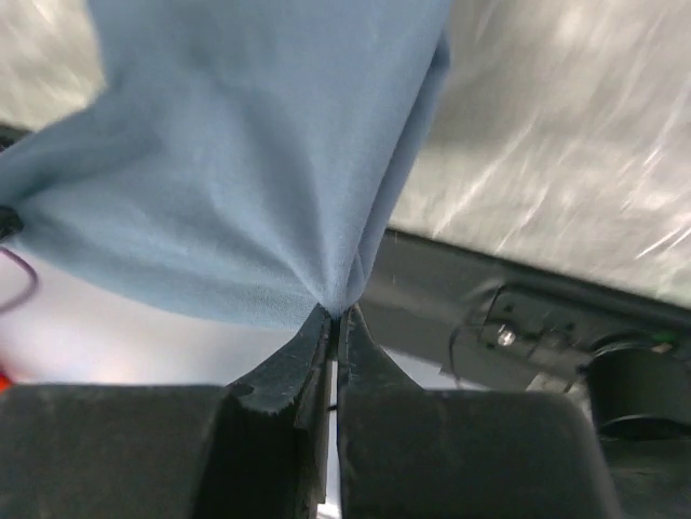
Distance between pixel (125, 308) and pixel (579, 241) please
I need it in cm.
44.6

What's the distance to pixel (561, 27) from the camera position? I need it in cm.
19.0

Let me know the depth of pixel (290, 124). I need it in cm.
21.5

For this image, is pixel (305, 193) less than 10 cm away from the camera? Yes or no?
No.

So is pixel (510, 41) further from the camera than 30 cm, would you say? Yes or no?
No.

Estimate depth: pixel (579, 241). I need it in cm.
24.9

